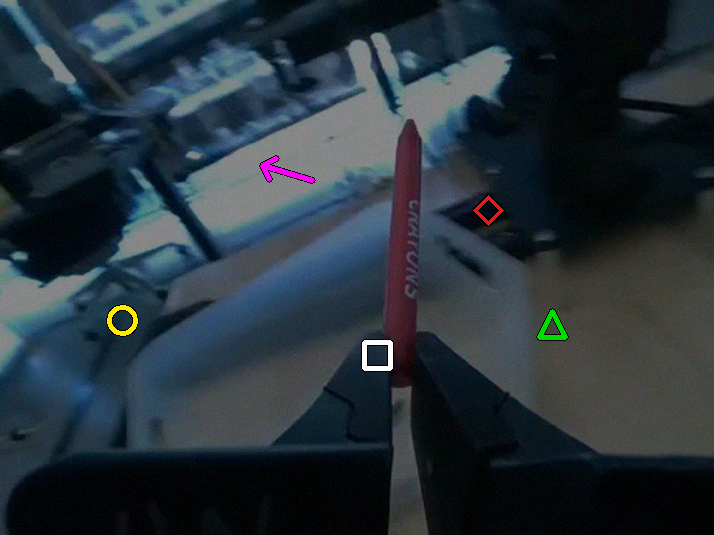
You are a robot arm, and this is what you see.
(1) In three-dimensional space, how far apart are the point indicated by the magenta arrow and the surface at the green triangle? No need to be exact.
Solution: about 269 cm
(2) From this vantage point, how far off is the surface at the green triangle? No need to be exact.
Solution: about 28 cm
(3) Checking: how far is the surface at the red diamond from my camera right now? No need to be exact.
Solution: about 36 cm
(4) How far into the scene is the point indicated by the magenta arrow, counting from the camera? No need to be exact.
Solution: about 282 cm
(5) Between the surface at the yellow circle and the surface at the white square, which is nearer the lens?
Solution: the surface at the white square
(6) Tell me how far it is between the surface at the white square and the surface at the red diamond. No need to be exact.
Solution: about 29 cm
